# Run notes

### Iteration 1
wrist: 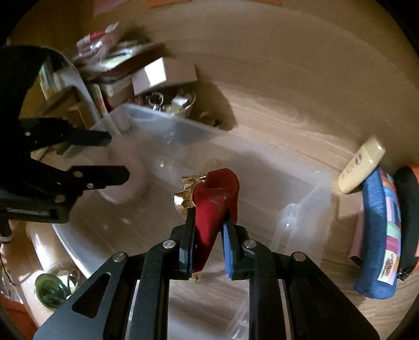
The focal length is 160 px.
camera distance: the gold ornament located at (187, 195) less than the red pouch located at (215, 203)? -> No.
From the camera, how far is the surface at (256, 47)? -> 0.152 m.

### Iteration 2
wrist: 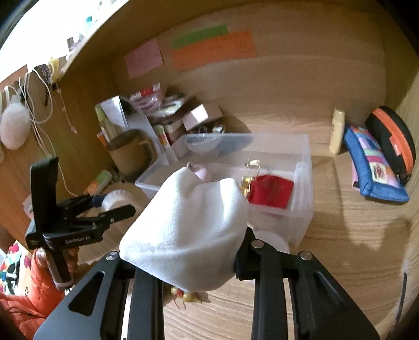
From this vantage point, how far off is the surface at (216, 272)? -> 0.069 m.
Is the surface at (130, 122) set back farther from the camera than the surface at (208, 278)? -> Yes.
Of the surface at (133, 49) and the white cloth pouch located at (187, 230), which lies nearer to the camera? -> The white cloth pouch located at (187, 230).

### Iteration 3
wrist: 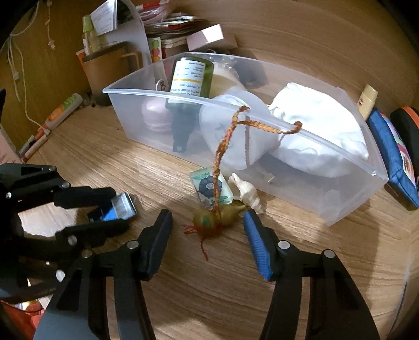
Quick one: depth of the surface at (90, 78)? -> 0.201 m.
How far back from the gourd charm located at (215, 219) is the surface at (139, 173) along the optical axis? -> 0.041 m.
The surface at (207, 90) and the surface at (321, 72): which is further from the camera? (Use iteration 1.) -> The surface at (207, 90).
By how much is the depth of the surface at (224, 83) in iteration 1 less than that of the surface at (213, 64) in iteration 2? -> 0.098 m.
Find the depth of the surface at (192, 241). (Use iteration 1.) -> 0.077 m.
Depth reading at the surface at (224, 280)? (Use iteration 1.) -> 0.130 m.
